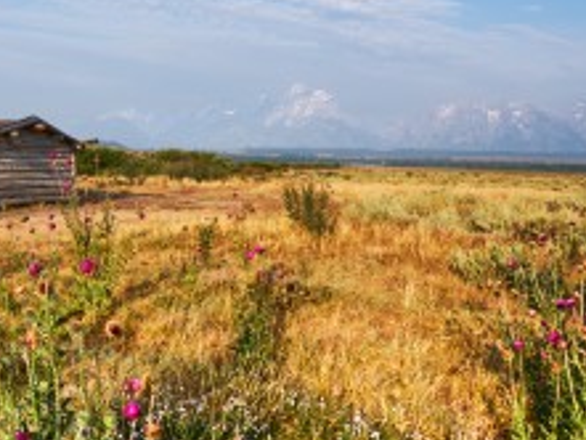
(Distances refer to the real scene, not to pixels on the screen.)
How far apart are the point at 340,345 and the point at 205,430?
2331 millimetres

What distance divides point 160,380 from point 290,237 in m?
7.84

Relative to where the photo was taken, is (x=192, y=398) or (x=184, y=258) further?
(x=184, y=258)

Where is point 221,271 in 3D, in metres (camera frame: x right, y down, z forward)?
(-0.99, 0.67, 9.36)

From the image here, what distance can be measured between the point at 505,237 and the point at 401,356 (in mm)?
7440

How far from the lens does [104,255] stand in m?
7.37

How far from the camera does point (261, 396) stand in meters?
4.71

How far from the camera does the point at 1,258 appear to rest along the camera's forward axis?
32.8 feet

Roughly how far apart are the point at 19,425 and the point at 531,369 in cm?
384

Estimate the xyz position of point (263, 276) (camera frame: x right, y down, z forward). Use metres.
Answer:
(-0.33, 0.54, 6.96)

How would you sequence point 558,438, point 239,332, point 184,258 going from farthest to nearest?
1. point 184,258
2. point 239,332
3. point 558,438

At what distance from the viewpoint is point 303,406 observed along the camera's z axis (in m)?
4.56

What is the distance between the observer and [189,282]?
823 cm

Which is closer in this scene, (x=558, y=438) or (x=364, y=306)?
(x=558, y=438)

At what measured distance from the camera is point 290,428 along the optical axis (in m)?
4.28

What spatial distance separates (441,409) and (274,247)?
6669mm

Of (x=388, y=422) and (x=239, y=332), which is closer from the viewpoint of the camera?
(x=388, y=422)

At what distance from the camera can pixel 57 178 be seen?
23.2m

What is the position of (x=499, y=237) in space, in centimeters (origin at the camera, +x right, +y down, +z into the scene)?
(337, 26, 1308)

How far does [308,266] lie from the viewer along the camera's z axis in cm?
989

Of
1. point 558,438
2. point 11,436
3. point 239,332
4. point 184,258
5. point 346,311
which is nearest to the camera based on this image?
point 11,436

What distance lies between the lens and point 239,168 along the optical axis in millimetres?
47175

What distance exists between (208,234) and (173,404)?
5.87 meters
